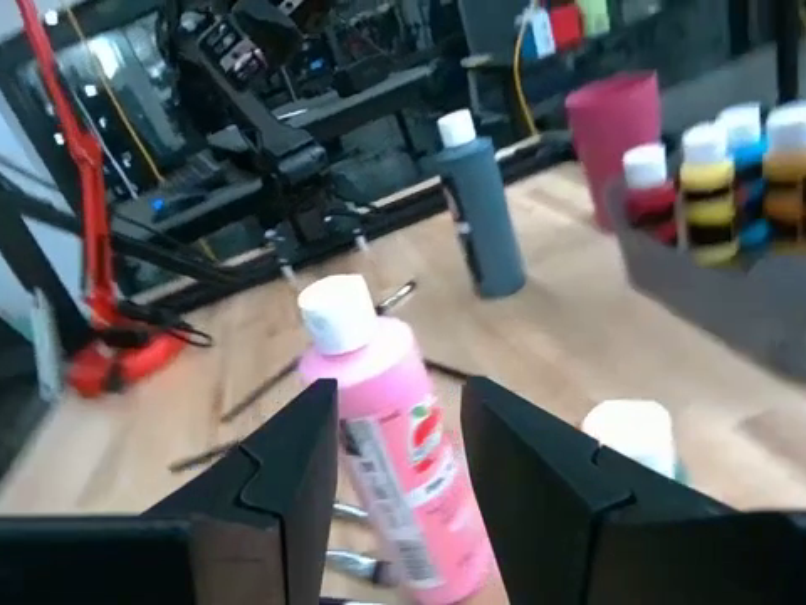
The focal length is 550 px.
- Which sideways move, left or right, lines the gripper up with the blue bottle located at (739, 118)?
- right
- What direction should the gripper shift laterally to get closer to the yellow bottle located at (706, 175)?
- right
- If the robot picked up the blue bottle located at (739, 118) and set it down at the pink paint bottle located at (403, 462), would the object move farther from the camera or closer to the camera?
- closer
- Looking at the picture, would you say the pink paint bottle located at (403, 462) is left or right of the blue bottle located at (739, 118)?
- left
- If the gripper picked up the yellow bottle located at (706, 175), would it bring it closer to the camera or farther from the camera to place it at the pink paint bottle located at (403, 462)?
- closer
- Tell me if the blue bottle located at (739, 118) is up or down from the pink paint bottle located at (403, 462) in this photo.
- up
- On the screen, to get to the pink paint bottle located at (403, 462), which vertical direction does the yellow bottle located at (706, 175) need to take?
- down
